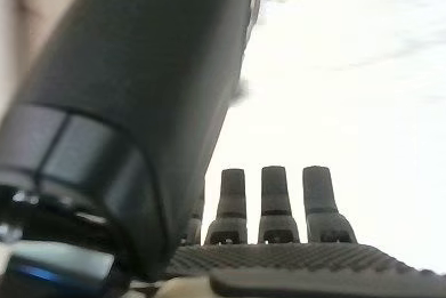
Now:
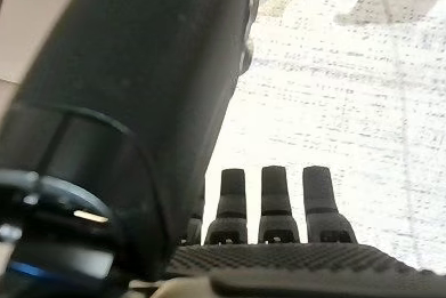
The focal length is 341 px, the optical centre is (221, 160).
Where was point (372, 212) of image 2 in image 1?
[441, 179]
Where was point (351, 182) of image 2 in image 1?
[407, 158]
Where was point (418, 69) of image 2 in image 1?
[419, 29]
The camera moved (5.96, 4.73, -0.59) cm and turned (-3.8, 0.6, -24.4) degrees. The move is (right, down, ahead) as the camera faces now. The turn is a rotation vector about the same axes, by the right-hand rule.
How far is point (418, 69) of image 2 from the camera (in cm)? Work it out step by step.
Match in image 1: (419, 29)
Lens distortion: small
With the camera's turn undone = (419, 29) rotated by (3.8, -0.6, 24.4) degrees = (460, 99)
Parallax in x = 460 − 418 = 42 px
Pixels from centre = 460 − 221 = 239 px
Depth = (focal length × move right − pixels from centre × move ahead) ÷ parallax = (341 × 5.96 − 239 × (-0.59)) ÷ 42 = (2032.36 − (-141.01)) ÷ 42 = 2173.37 ÷ 42 = 51.7 cm
